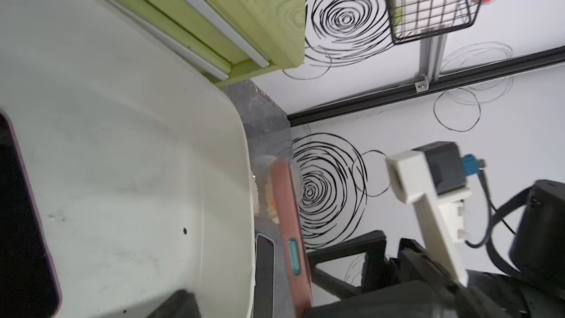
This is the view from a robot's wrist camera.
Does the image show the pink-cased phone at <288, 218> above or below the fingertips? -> above
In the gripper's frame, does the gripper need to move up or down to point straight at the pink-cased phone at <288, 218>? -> down
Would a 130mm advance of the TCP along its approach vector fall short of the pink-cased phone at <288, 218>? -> nope
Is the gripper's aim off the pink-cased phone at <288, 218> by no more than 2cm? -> nope
